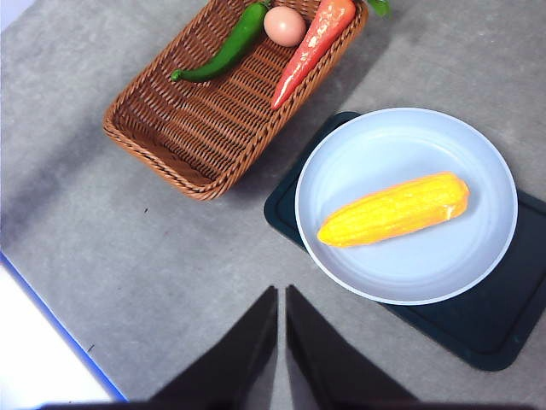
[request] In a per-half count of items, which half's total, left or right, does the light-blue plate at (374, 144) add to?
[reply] right
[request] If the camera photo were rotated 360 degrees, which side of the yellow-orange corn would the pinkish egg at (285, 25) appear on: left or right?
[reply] left
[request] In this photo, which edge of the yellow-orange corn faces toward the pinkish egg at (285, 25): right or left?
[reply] left
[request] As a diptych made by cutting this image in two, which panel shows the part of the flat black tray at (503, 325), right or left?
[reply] right
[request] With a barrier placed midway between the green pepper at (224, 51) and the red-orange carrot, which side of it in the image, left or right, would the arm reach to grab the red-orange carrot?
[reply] right
